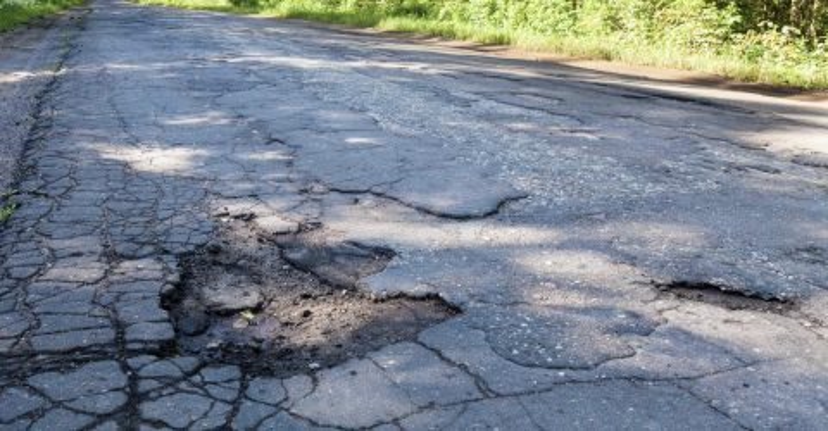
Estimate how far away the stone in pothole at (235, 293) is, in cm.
291.2
